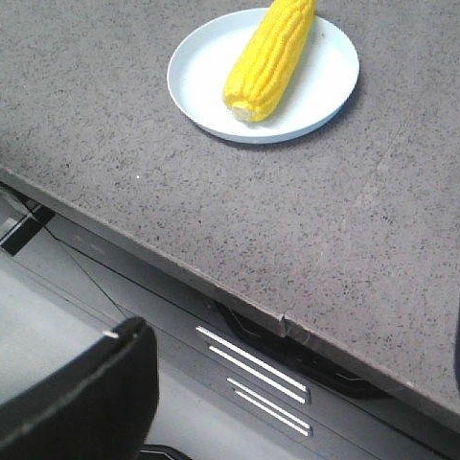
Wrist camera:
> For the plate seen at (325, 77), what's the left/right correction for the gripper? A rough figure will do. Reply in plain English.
19 mm to the right or so.
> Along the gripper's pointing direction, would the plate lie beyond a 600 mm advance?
nope
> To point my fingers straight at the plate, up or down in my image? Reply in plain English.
The gripper should go up.
